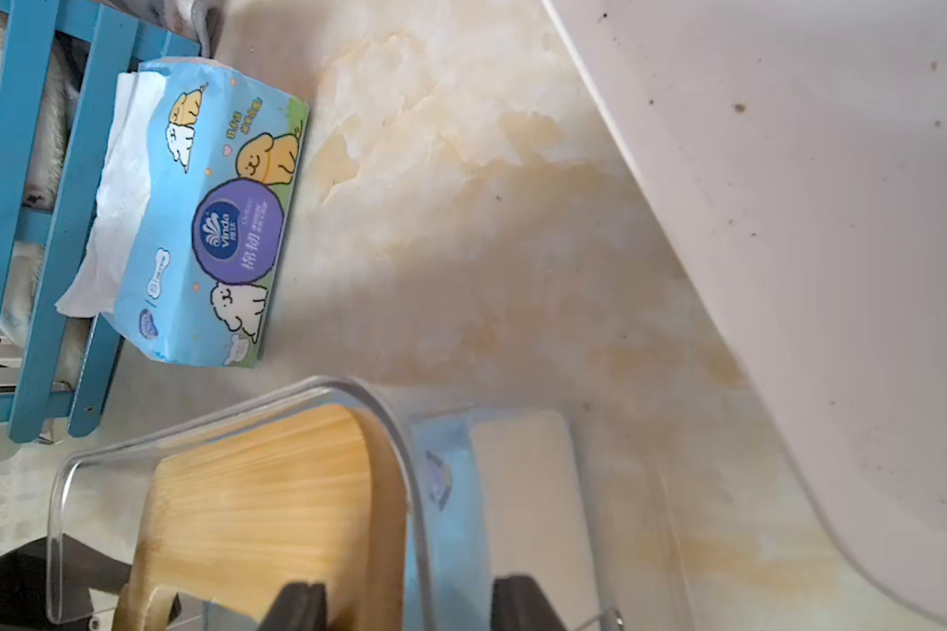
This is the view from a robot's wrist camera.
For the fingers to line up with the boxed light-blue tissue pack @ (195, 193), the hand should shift 9.9 cm left.
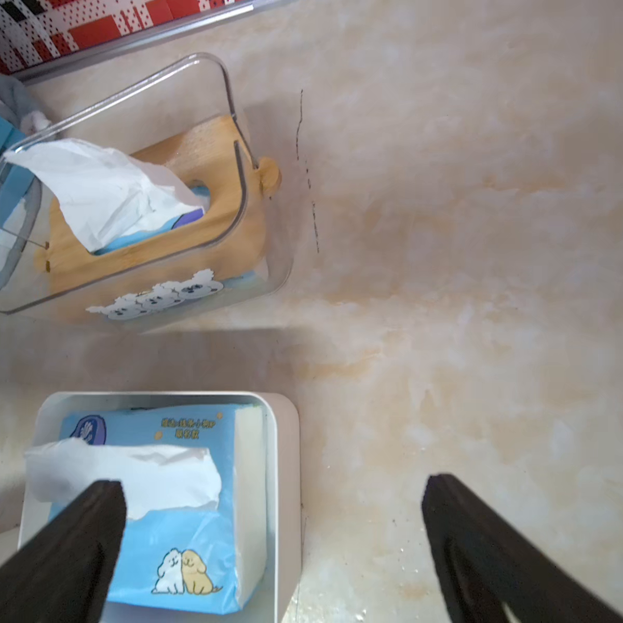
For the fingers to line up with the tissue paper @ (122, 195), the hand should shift 10.8 cm left.
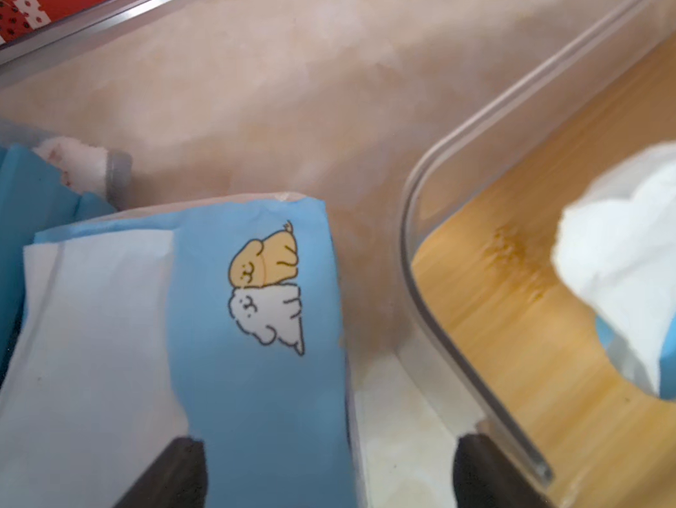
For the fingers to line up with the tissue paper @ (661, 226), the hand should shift 7.9 cm right.
